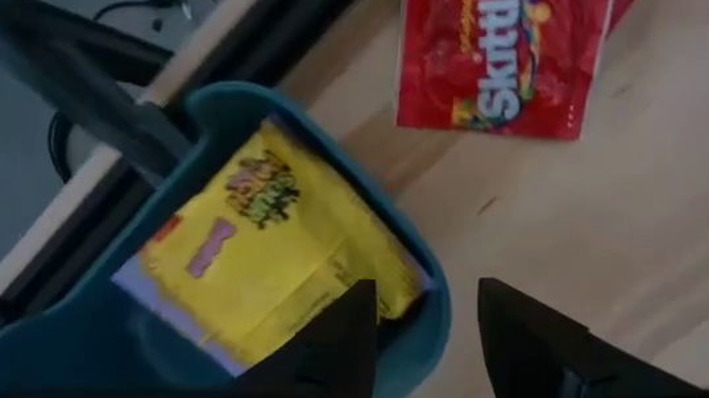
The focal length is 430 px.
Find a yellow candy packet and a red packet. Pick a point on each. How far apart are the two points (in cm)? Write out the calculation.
Yellow candy packet: pixel (268, 241), depth ≈ 13.9 cm
Red packet: pixel (518, 50), depth ≈ 14.7 cm
Gap in the image plane ≈ 10.7 cm
Depth gap = 14.7 - 13.9 = 0.8 cm
Distance = √(gap in the image plane² + depth gap²) = √(10.7² + 0.8²) = 10.7 cm
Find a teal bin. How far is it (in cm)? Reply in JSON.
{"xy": [411, 347], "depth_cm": 13.3}
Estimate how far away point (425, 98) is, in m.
0.16
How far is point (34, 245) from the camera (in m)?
0.18
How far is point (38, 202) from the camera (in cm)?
118.0
